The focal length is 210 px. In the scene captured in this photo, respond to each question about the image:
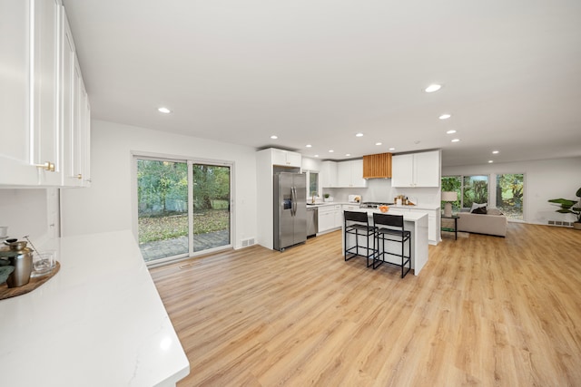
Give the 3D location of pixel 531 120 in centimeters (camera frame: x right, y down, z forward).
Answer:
(350, -105, 304)

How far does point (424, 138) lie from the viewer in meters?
4.04

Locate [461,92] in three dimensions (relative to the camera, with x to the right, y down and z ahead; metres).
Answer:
(1.75, -1.03, 2.14)

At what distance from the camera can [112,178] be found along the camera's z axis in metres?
3.14

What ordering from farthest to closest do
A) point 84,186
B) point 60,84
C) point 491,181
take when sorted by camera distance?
point 491,181, point 84,186, point 60,84

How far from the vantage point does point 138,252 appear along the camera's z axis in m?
1.82

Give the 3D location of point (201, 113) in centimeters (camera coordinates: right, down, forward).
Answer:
(-117, -105, 274)

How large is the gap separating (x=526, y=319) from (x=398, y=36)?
9.99 feet

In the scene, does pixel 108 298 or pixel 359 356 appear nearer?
pixel 108 298

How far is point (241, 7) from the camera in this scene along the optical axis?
1149 millimetres

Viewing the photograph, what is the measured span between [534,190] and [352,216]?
831 cm

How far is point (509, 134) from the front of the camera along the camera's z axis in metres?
3.79

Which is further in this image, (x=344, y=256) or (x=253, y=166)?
(x=253, y=166)

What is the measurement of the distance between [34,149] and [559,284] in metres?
5.25

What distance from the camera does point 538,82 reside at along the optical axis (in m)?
1.95

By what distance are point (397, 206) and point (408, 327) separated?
4.08 meters

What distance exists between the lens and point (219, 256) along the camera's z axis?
410 cm

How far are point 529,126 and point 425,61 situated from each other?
320 cm

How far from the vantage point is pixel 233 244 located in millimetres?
4609

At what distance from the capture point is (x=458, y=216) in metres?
5.91

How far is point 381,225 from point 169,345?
3.55m

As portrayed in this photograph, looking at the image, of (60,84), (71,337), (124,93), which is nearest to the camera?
(71,337)

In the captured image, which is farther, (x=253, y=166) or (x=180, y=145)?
(x=253, y=166)
